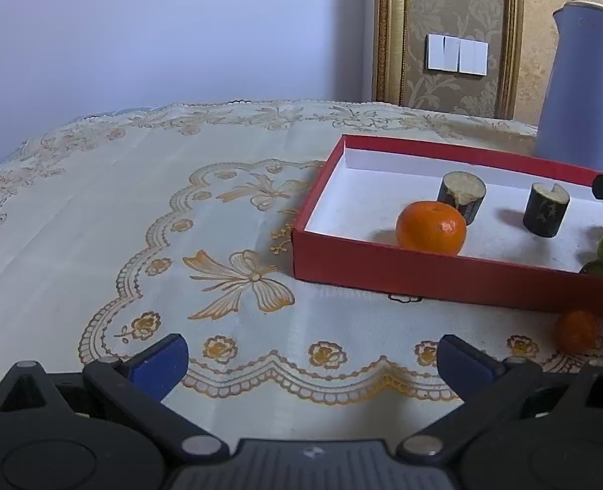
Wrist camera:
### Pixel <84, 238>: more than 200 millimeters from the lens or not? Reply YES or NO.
YES.

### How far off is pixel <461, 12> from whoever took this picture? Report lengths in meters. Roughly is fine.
Roughly 0.74 meters.

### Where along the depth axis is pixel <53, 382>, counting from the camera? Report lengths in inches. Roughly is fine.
Approximately 3 inches.

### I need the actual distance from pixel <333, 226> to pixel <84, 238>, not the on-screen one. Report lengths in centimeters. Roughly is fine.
Approximately 20 centimeters.

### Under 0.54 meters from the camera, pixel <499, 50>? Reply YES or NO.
NO.

